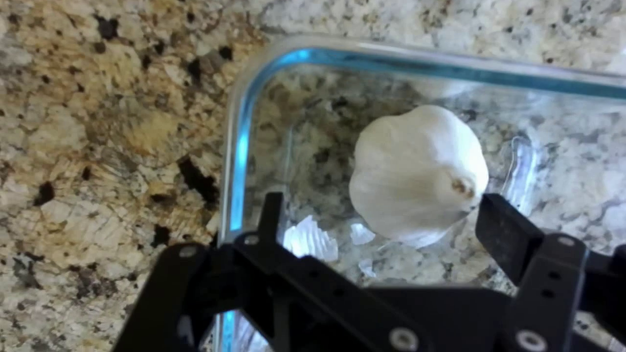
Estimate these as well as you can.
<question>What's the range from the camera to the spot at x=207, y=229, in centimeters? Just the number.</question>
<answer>20</answer>
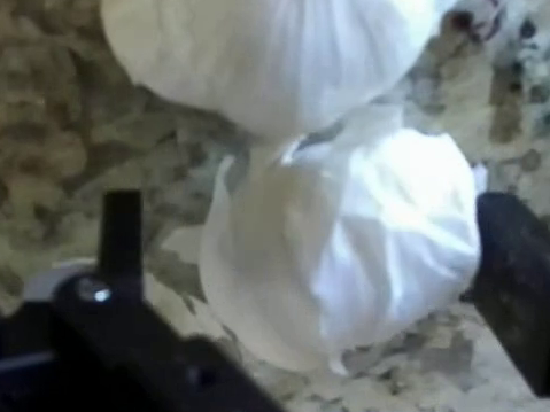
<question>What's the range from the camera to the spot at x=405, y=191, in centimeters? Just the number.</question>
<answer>15</answer>
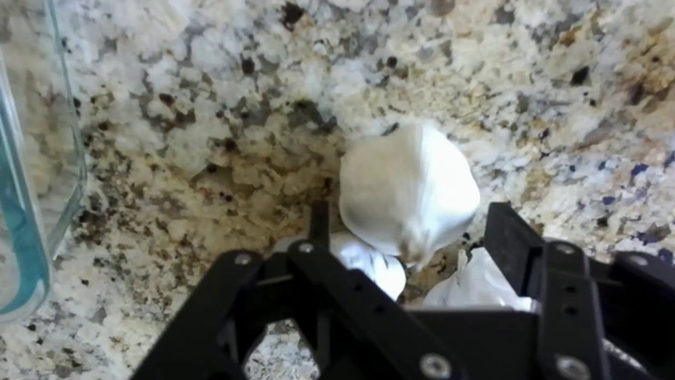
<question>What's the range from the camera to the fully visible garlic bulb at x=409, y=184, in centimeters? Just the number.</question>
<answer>15</answer>
